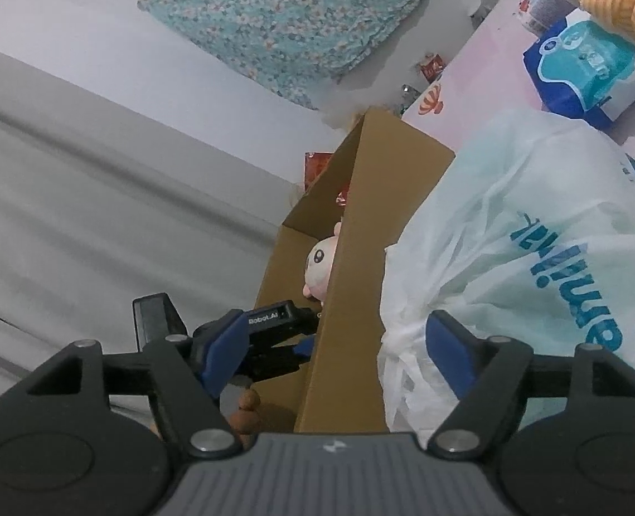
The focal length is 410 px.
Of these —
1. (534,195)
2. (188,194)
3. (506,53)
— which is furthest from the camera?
(188,194)

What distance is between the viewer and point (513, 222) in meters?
0.176

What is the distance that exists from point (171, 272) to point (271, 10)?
1.274m

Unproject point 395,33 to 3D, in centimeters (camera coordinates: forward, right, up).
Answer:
(161.5, 34.5, 98.9)

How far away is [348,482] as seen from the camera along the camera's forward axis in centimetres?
4.9

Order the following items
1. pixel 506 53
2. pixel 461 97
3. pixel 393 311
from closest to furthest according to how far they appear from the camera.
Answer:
pixel 393 311 < pixel 506 53 < pixel 461 97

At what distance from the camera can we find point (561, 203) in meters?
0.161

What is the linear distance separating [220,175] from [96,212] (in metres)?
0.620

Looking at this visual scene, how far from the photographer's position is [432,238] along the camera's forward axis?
0.206 metres

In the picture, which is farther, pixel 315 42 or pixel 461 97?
pixel 315 42

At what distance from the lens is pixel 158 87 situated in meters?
1.783

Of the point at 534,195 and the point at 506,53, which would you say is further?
the point at 506,53

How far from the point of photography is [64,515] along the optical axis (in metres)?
0.037

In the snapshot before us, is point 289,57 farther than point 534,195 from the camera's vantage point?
Yes

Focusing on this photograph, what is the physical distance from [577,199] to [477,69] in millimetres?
393

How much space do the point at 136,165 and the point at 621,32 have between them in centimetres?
195.4

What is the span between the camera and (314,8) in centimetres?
157.8

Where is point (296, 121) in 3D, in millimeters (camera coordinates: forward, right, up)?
(2020, -107, 692)

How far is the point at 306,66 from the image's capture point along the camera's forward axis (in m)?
1.796

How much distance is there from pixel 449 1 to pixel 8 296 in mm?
2287

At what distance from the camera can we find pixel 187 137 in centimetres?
171.8

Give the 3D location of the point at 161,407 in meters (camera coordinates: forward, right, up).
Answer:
(0.068, -0.028, -0.027)

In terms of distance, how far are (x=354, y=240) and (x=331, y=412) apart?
0.146 meters
